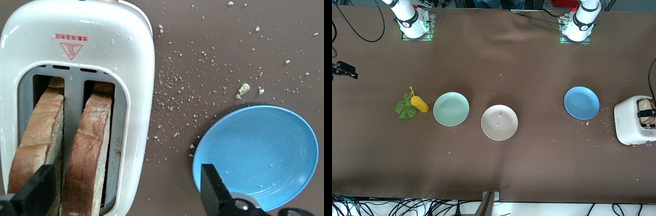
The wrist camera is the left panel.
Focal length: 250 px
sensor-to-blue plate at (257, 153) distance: 40.0 centimetres
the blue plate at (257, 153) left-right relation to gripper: Right
